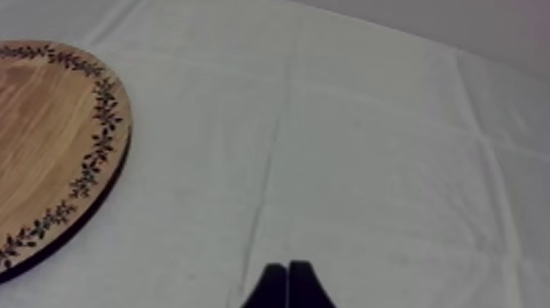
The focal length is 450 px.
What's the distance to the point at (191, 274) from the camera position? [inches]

I'd estimate 11.2 in.

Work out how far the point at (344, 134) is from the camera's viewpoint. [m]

I'd estimate 0.421 m.

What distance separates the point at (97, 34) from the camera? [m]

The point at (97, 34) sits about 0.477 m away.

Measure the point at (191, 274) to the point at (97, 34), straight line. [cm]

approx 32.8 cm

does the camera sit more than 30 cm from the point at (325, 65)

yes

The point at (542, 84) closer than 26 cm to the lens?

no

